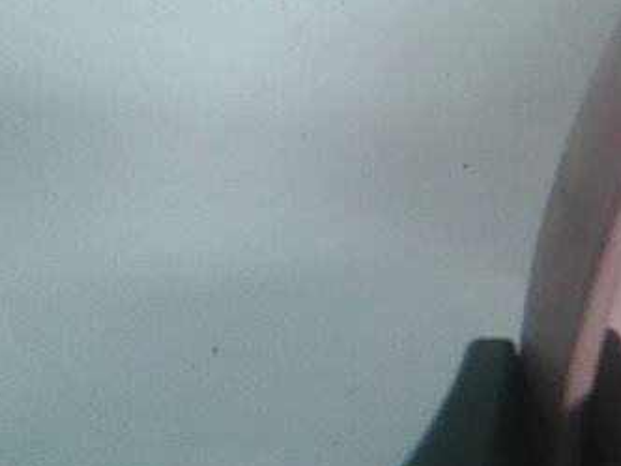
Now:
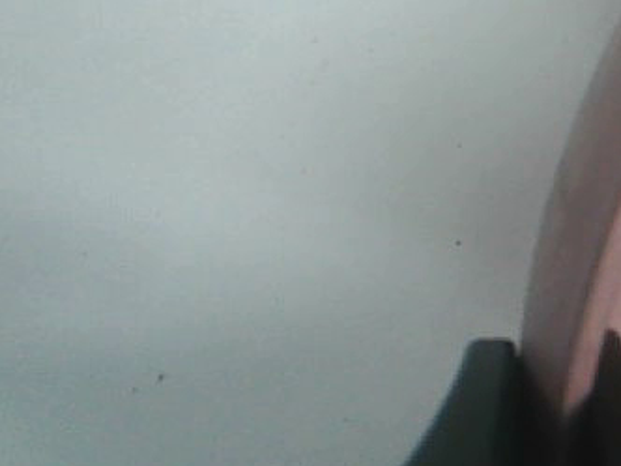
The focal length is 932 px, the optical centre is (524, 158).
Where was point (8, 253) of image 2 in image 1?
[43, 298]
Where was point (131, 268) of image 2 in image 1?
[161, 282]
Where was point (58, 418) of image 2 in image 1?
[130, 423]
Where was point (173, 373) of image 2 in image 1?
[223, 360]
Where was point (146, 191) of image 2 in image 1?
[156, 211]
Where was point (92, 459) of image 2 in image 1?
[170, 448]
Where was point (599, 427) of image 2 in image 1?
on the gripper
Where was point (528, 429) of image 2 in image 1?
on the gripper
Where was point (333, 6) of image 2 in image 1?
out of view
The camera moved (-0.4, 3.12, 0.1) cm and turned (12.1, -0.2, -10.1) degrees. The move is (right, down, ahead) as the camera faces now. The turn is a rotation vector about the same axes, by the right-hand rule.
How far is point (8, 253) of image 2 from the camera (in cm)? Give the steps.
Same point in image 1: (43, 298)
Lens distortion: too large to triangulate
Depth by eye ≈ 17.8 cm
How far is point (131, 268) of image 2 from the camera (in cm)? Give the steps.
Same point in image 1: (161, 282)
Lens distortion: small
Without the rotation = (161, 282) rotated by (-12.1, 0.2, 10.1) degrees = (114, 420)
Shift in y = 420 − 268 = 152 px
Pixels from centre = 420 − 158 = 262 px
Depth = (focal length × move down − pixels from centre × move ahead) ÷ shift = (932 × 3.12 − 262 × 0.1) ÷ 152 = (2907.84 − 26.2) ÷ 152 = 2881.64 ÷ 152 = 19.0 cm
